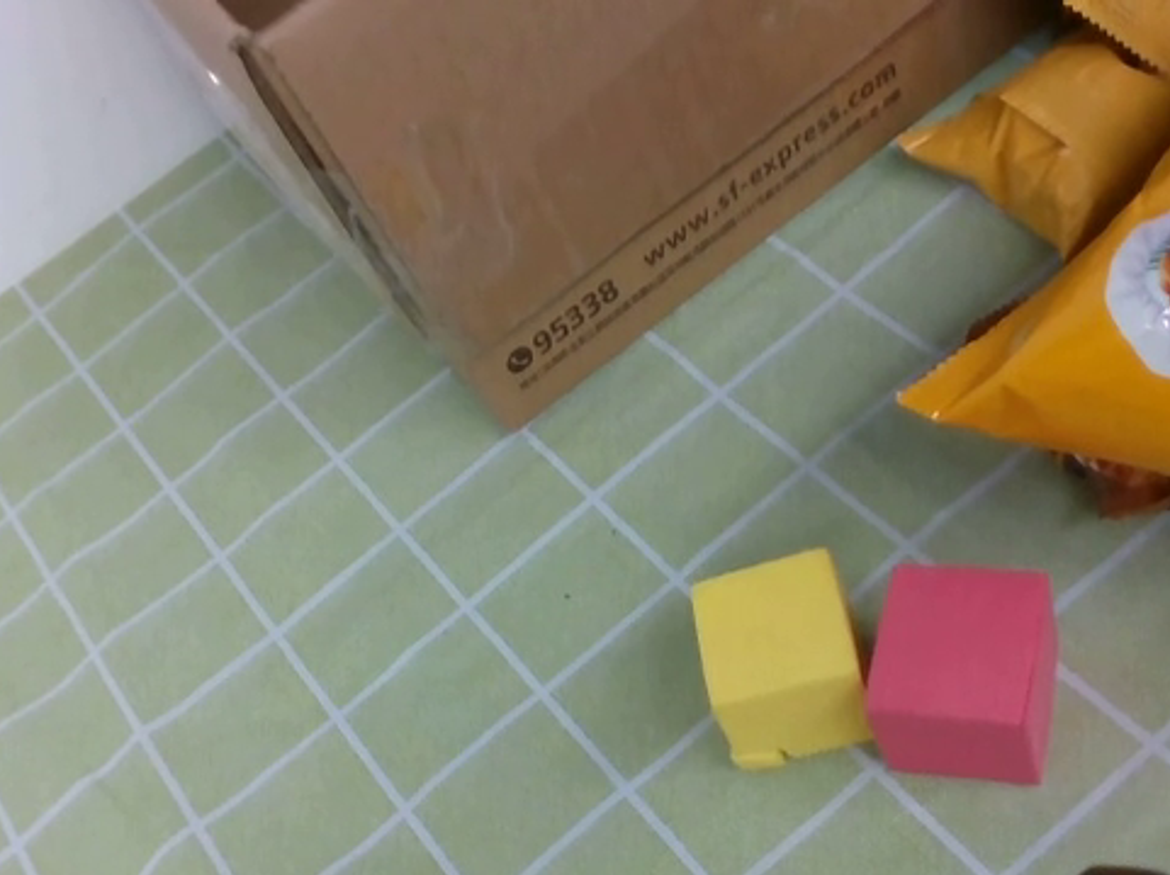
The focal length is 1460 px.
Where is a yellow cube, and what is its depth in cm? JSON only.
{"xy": [777, 630], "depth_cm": 34.3}
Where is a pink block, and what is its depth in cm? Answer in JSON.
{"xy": [964, 662], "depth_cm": 32.3}
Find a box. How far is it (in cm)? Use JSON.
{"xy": [538, 171], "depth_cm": 37.8}
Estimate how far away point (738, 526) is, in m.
0.41
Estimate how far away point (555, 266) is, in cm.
40.4
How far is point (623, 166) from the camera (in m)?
0.39
